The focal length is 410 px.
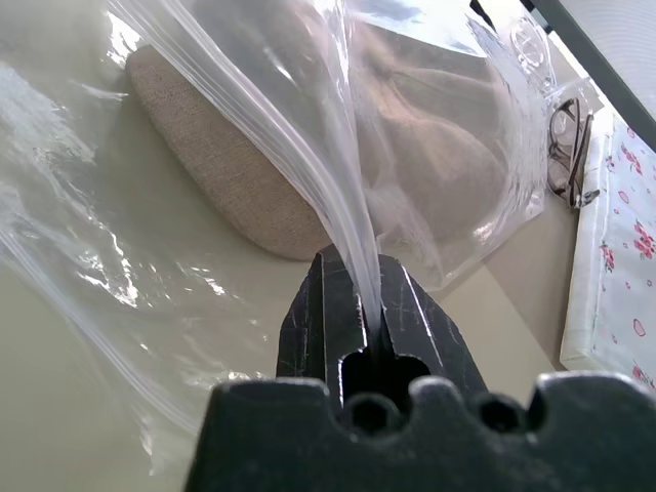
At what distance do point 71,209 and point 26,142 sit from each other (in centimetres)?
2.8

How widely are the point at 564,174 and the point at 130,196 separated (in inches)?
13.61

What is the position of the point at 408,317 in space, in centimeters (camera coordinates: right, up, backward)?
(1.5, -1.3, -7.1)

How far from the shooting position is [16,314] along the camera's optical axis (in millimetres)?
111

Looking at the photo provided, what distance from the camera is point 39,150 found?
132 millimetres

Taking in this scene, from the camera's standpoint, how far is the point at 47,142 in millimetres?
135

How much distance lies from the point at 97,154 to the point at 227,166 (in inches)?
1.77

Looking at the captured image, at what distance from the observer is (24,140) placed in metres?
0.131

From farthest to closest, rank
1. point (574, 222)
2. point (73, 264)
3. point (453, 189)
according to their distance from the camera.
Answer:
point (574, 222) > point (453, 189) > point (73, 264)

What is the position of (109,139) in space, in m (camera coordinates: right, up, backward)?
(-0.079, 0.038, -0.147)

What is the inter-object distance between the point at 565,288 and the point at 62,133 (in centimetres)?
30.3

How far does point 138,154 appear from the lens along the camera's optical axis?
15.0 cm

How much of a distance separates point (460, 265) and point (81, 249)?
0.181m

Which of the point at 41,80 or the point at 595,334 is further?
the point at 595,334

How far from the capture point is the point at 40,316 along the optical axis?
0.368 ft

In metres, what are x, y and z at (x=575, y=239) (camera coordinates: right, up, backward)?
(0.198, 0.004, -0.315)

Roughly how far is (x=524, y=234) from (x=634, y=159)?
207mm

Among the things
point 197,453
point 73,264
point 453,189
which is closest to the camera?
point 197,453

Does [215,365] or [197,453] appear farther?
[215,365]

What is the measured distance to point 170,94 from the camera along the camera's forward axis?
0.505 ft

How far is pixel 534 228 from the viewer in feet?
0.971

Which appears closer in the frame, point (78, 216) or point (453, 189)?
point (78, 216)

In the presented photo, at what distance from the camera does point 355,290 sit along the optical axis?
0.075 metres
